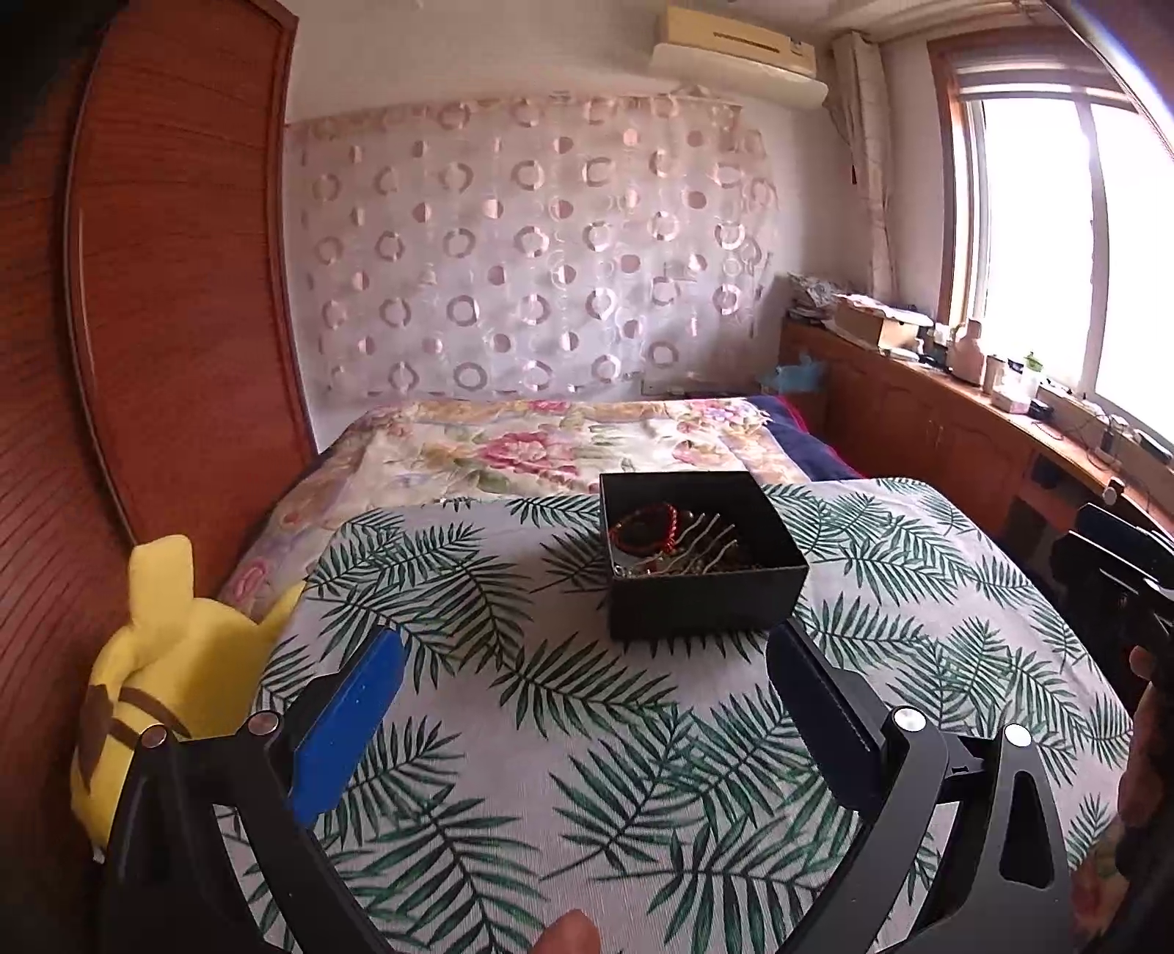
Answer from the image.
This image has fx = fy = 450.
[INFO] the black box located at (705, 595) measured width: 137 millimeters
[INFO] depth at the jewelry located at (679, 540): 326 millimeters
